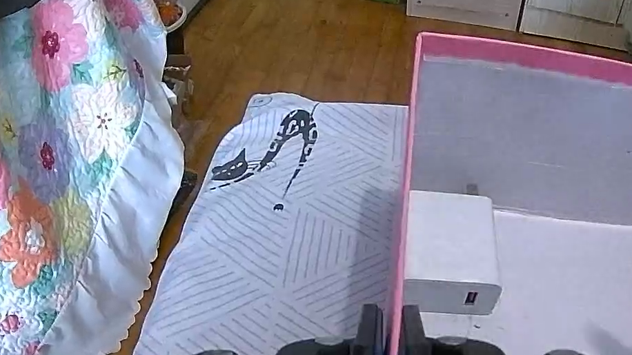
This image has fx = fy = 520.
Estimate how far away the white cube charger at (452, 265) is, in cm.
27.1
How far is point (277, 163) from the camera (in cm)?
31.1
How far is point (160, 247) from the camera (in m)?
1.131
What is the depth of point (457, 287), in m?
0.234
